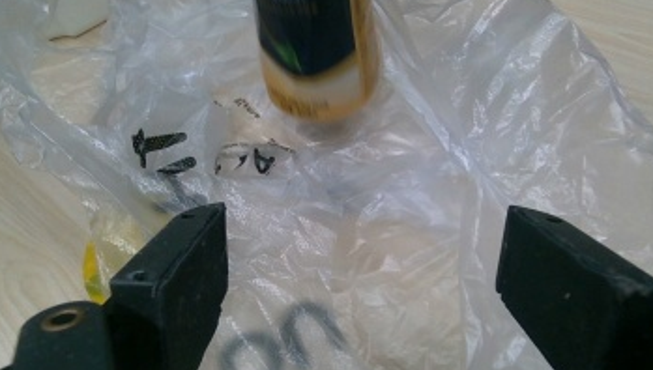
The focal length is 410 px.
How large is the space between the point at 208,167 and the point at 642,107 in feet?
0.852

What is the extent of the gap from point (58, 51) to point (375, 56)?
10.15 inches

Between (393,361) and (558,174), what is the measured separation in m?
0.132

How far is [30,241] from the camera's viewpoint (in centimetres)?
21.5

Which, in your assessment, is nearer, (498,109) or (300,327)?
(300,327)

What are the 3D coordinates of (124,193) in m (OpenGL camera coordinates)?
(-0.110, -0.005, -0.220)

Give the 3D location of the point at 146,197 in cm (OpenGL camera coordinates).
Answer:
(-9.7, -0.7, -21.9)

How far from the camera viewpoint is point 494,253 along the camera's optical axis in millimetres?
190

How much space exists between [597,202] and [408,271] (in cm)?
10.6

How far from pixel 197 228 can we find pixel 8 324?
0.562 ft

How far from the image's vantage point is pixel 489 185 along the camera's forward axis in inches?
8.32

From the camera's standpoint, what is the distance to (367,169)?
8.72 inches

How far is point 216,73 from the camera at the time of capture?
276 mm

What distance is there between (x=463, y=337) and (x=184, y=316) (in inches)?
5.27

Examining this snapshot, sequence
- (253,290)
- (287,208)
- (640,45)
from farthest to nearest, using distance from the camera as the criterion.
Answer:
(640,45) > (287,208) > (253,290)

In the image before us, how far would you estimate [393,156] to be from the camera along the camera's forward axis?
22.5cm

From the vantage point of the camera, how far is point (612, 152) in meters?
0.219

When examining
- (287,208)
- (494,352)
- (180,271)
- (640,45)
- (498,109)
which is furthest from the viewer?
(640,45)

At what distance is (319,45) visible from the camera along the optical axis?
0.574ft

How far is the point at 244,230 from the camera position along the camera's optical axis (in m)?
0.206

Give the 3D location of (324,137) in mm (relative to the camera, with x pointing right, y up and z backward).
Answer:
(-1, 27, -230)

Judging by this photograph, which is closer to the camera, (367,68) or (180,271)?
(180,271)

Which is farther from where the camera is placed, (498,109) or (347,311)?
(498,109)
